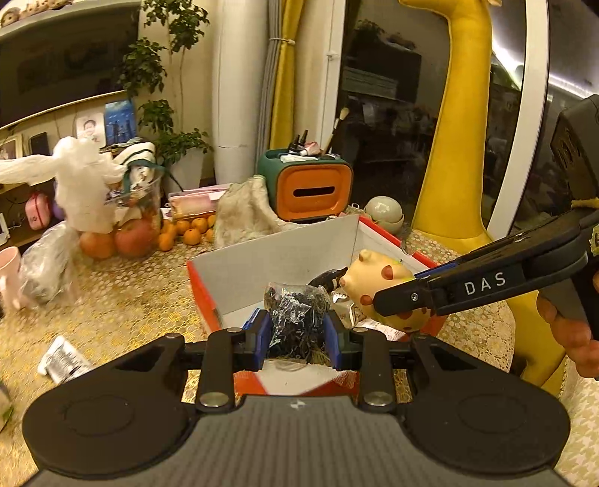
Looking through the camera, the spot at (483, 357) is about 33.3 cm away.
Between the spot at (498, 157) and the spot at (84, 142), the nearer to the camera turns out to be the spot at (84, 142).
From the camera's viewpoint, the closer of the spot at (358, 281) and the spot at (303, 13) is the spot at (358, 281).
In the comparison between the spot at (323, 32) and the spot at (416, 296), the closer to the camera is the spot at (416, 296).
